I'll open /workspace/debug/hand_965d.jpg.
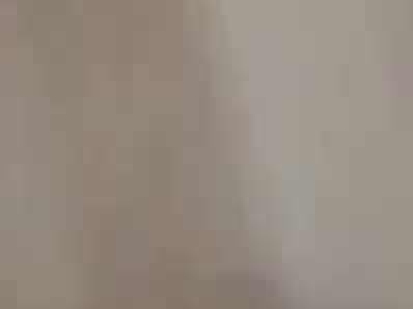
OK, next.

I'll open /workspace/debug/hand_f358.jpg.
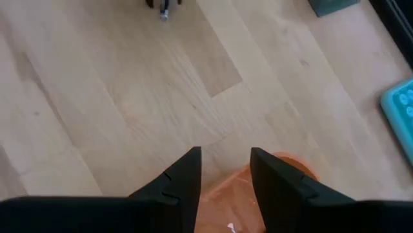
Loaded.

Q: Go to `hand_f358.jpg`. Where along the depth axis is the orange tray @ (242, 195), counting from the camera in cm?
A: roughly 22.4 cm
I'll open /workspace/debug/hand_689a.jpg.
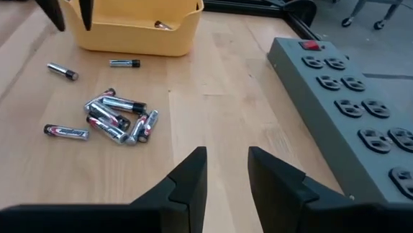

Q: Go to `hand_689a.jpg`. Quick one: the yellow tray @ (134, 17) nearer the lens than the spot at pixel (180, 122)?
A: nope
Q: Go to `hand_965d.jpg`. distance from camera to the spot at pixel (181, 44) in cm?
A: roughly 17.5 cm
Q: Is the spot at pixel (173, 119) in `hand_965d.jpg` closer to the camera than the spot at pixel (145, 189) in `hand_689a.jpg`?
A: yep
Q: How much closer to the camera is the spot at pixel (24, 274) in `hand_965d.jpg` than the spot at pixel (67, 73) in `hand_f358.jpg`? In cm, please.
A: 4.1 cm
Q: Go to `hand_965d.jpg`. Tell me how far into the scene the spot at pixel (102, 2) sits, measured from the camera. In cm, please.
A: roughly 17.7 cm
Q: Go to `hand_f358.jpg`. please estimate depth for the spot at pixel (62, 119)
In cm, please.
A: roughly 19.3 cm
